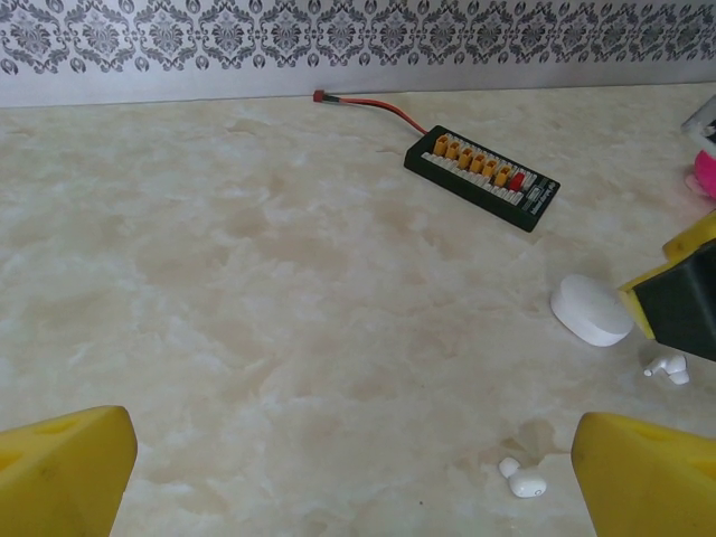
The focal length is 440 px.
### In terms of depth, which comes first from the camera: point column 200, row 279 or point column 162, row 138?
Point column 200, row 279

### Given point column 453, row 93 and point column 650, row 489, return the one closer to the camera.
Point column 650, row 489

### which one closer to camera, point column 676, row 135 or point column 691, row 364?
Point column 691, row 364

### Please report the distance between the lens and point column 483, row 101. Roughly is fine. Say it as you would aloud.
Fifty-five centimetres

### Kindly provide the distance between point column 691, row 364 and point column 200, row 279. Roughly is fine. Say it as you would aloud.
Thirty-nine centimetres

